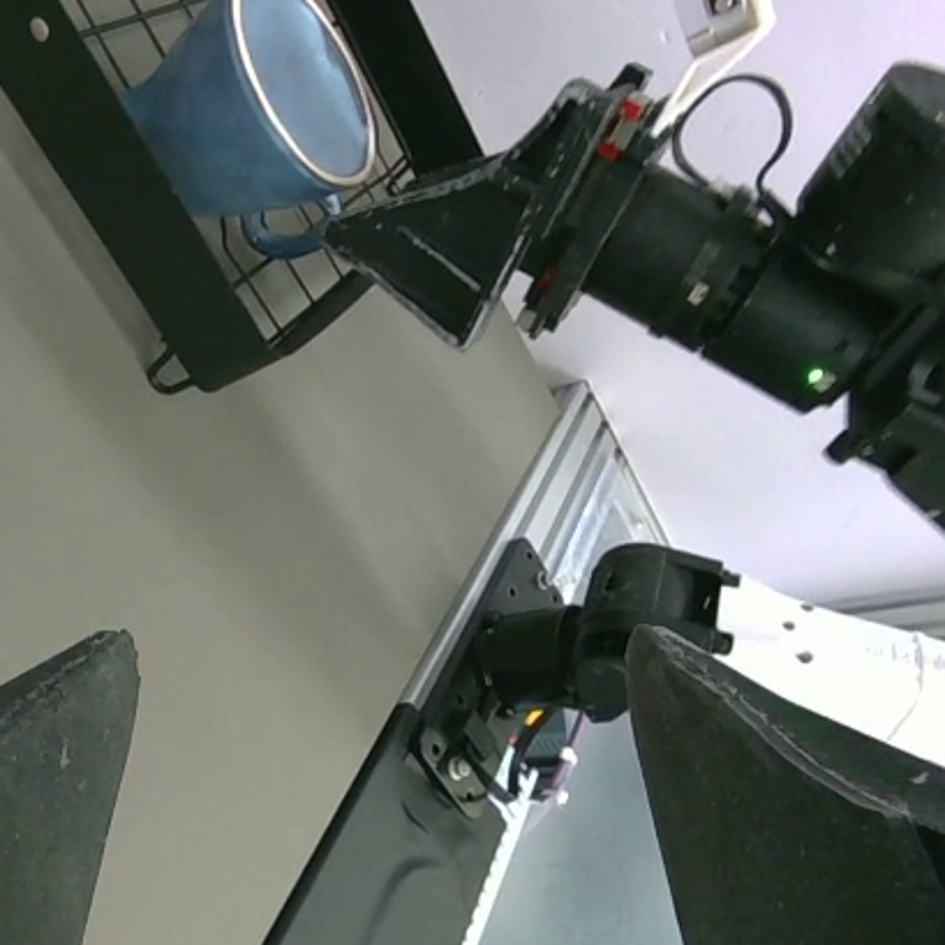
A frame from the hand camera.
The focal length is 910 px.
Robot, how far are your fingertips from the dish rack near (65, 45) (cm)? Roughly is fine. 31
In the approach direction, what's the distance between the fingertips and the blue mug near (255, 121) (cm)? Roughly is fine. 27
Which way, and how far, should the hand shift sideways to be centered on the blue mug near (255, 121) (cm)? Roughly is fine. 5 left
